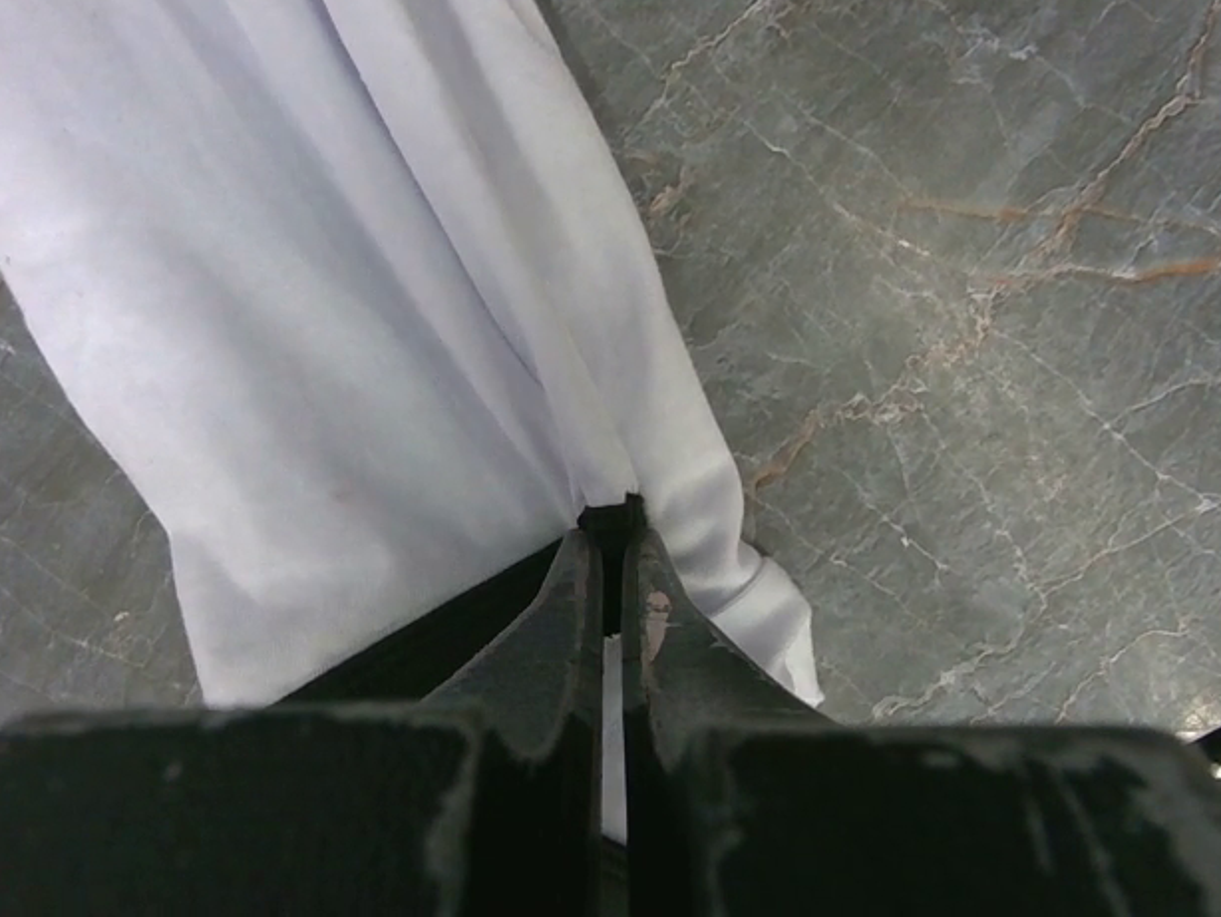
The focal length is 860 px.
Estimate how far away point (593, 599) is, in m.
0.11
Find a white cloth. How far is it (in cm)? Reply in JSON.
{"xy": [289, 180], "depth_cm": 14.7}
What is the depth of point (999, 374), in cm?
15.1
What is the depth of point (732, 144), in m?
0.14
